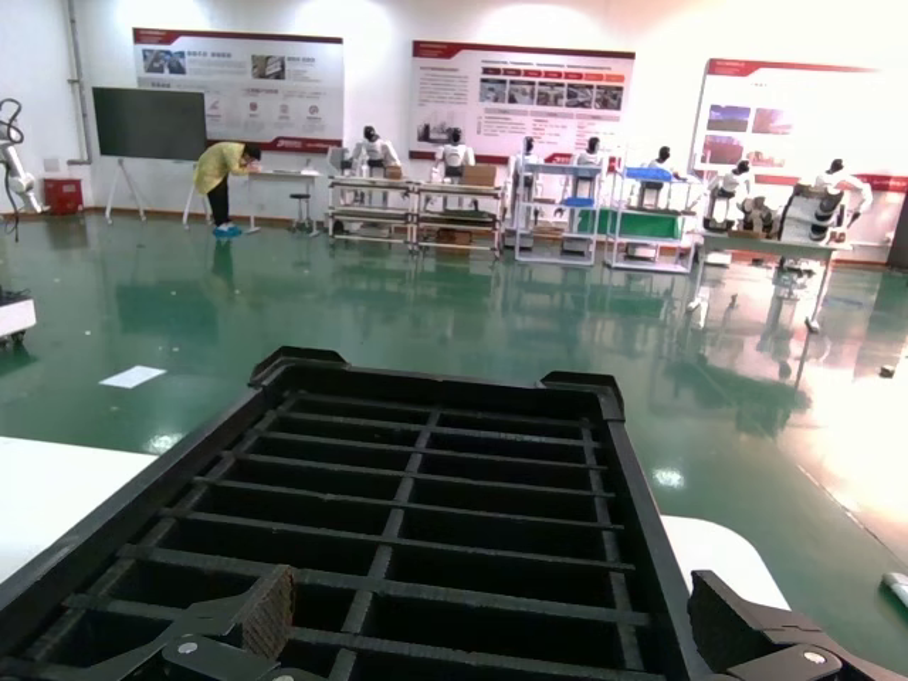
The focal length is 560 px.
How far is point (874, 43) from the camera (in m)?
5.260
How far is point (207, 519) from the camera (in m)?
0.357
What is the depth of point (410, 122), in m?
6.229
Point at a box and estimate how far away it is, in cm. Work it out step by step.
Pixel: (61, 192)
Endpoints: (63, 179), (63, 214)
Apparent size = 214 - 179 = 35 px
Physical size: about 39.4 cm
Distance from the camera = focal length * physical size / apparent size = 560 * 39.4 / 35 = 630.4 cm
